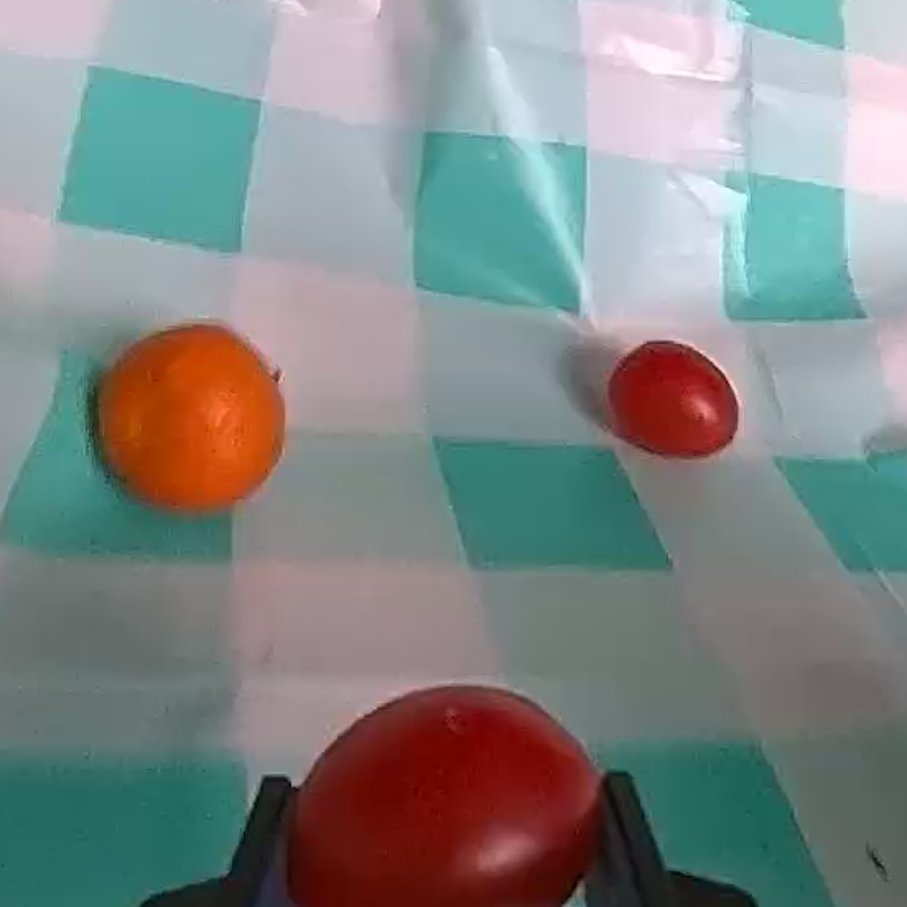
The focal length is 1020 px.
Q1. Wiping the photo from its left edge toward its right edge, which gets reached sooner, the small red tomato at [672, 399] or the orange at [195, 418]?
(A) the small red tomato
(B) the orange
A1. (B) the orange

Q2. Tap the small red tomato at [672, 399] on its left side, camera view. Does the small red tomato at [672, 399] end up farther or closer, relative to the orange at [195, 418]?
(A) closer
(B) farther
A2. (B) farther

